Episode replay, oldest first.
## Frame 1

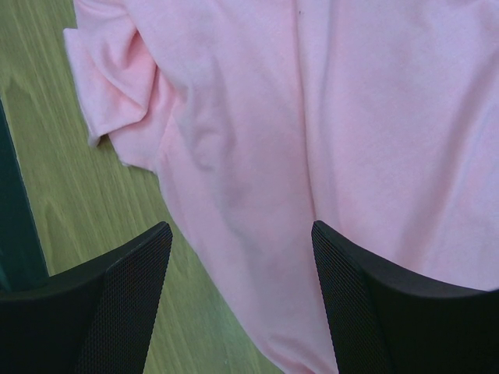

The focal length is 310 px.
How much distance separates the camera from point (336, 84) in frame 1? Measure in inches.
8.3 inches
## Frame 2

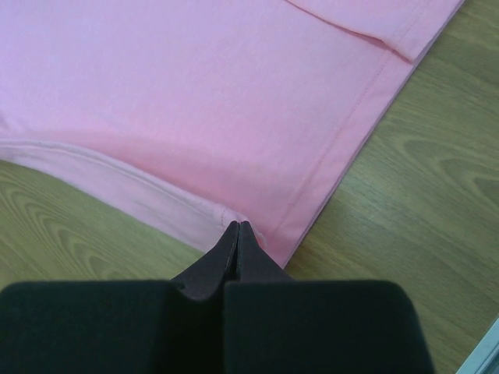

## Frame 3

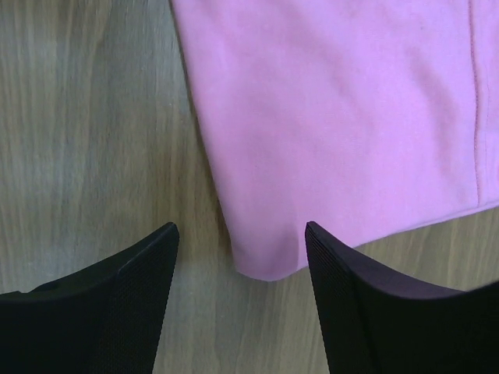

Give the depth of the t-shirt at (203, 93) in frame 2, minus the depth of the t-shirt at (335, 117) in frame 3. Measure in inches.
2.6 inches
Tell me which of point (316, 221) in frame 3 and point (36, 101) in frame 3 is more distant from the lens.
point (316, 221) in frame 3
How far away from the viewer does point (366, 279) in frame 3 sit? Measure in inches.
3.1 inches
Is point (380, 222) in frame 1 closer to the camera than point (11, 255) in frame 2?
yep
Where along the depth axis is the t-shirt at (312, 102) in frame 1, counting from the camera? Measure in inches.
8.4 inches
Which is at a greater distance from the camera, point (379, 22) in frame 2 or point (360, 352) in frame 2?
point (379, 22) in frame 2
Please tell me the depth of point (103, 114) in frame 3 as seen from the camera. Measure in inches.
5.9 inches
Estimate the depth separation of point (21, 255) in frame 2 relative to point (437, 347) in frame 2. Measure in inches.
3.4 inches
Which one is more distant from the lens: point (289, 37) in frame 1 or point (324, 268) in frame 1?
point (289, 37) in frame 1
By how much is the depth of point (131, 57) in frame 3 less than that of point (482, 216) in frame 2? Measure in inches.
2.0 inches
